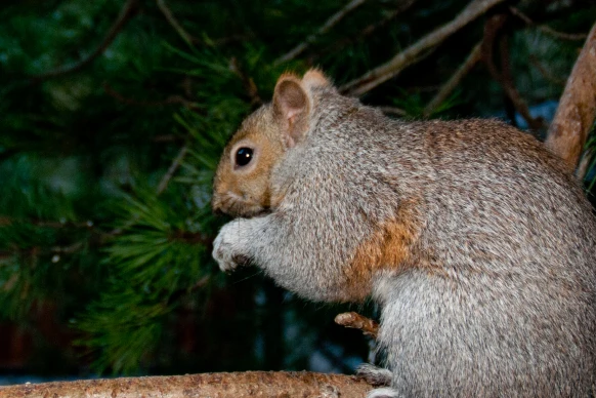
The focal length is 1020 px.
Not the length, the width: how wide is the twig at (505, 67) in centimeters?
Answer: 1.1 cm
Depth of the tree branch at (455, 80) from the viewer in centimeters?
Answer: 51.6 cm
